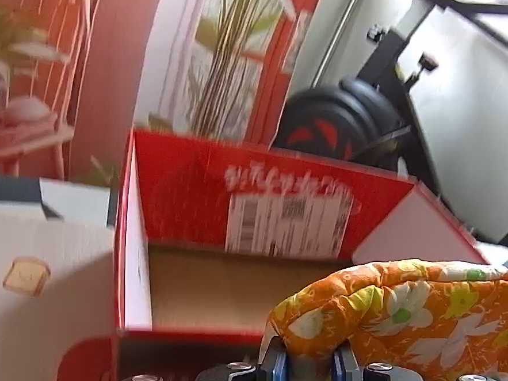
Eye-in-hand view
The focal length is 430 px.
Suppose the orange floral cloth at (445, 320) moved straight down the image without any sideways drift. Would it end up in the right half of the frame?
Yes
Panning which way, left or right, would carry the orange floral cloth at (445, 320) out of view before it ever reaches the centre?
Left
